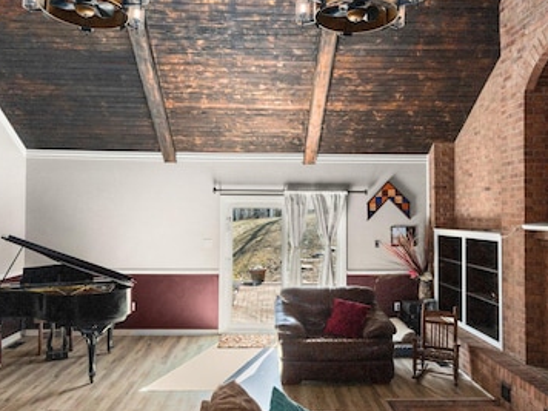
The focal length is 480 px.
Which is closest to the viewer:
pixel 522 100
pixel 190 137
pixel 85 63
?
pixel 522 100

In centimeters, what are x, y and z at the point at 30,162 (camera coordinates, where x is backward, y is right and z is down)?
(-677, -343, -61)

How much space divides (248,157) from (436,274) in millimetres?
3038

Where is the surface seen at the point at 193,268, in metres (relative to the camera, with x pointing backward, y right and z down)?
(-6.88, -1.16, 0.90)

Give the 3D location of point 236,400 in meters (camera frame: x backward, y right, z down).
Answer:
(-2.31, -0.18, 0.94)

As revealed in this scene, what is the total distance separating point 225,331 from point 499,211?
12.9 ft

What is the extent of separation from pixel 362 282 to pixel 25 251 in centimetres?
472

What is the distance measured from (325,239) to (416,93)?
2.39 metres

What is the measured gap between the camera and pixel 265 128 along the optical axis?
249 inches

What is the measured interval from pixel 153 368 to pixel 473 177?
439 centimetres

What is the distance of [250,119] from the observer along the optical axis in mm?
6152

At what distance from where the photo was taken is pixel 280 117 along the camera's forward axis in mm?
6121

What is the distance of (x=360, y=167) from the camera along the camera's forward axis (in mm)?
6922

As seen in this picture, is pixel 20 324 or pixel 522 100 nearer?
pixel 522 100

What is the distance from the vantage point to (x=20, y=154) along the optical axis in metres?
6.64

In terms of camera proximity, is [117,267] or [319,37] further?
[117,267]

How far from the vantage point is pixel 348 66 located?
5320 millimetres

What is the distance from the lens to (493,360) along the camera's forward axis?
453 cm

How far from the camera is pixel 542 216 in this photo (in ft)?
14.5

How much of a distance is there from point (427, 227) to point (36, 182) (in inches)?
219

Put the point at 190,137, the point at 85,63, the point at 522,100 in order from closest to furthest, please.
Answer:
the point at 522,100 < the point at 85,63 < the point at 190,137

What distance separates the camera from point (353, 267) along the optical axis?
696 cm
